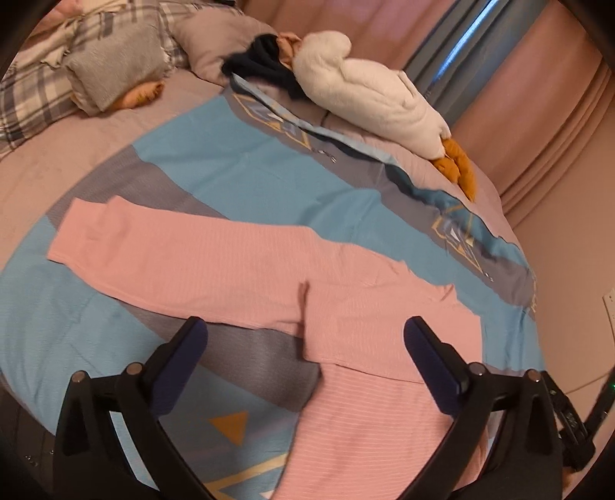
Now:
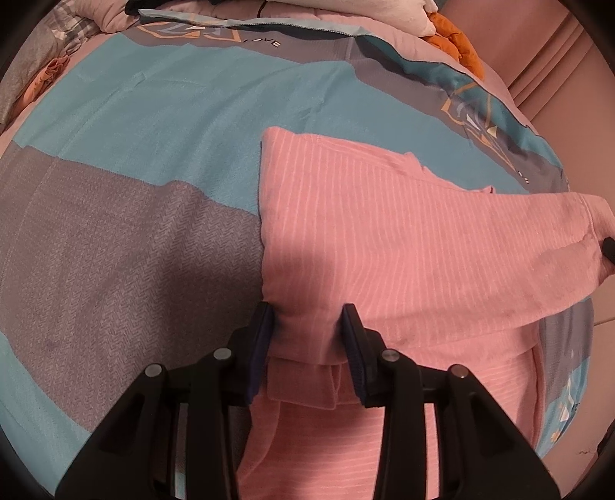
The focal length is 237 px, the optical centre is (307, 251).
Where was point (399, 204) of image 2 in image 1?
[393, 289]
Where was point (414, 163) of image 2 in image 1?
[404, 267]
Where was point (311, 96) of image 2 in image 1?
[356, 216]
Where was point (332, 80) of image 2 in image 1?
[367, 205]
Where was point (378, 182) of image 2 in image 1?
[385, 276]
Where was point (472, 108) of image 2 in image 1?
[457, 224]
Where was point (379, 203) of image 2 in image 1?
[384, 287]
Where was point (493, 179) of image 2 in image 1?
[459, 279]
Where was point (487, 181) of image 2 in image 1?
[453, 280]
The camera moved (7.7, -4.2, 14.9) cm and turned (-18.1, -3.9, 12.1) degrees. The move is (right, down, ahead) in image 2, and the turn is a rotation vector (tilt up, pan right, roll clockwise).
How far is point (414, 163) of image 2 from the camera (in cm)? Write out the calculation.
Match in image 1: (404, 267)
Lens distortion: too large to triangulate
Depth by eye ≈ 20.2 cm
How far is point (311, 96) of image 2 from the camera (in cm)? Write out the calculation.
Match in image 1: (356, 216)
Lens distortion: too large to triangulate
Depth by eye ≈ 20.1 cm
